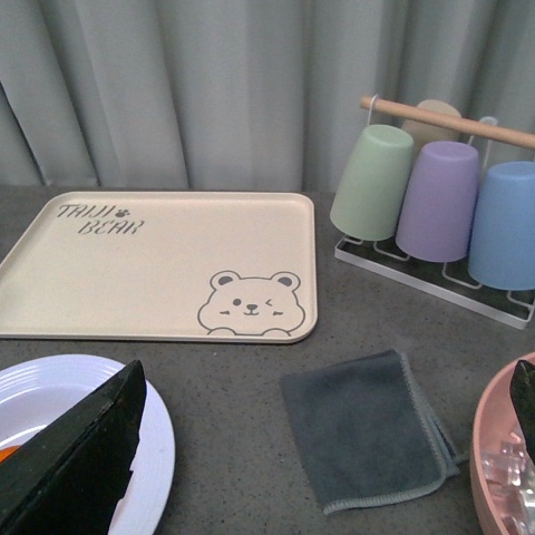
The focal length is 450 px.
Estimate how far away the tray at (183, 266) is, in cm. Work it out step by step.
True size ≈ 39.0 cm
Edge pixels: (1, 263), (314, 268)
Apparent size = √((314 − 1)² + (268 − 263)²) = 313 px
Depth = focal length × true size / apparent size = 450 × 39.0 / 313 = 56.1 cm
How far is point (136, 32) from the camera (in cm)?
53.8
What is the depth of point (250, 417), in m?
0.399
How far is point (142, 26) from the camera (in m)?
0.535
